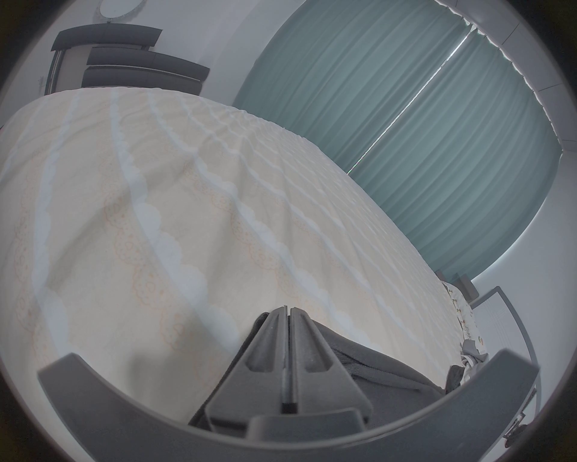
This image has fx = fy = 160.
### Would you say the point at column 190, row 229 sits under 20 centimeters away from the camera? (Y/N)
Y.

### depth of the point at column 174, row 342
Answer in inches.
It's about 2.0 inches away.

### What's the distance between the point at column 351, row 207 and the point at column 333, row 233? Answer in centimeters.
Just about 20.5 centimeters.

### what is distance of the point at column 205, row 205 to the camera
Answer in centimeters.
11.3 centimeters, roughly.

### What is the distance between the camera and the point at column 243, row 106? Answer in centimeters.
Looks like 153.2 centimeters.

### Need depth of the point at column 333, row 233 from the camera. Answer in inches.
I'd estimate 8.5 inches.

